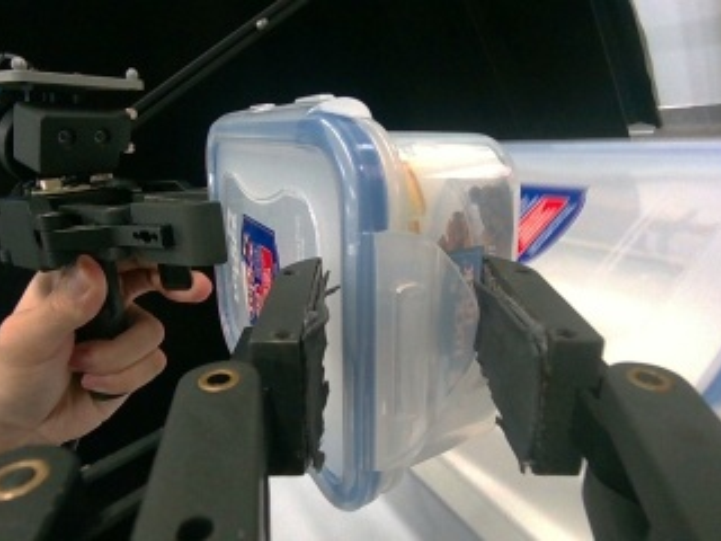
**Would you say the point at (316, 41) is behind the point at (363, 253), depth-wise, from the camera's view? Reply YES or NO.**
YES

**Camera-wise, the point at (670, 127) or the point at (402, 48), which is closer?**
the point at (402, 48)

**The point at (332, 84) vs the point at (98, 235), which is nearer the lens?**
the point at (98, 235)

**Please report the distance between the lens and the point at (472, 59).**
1.40 m

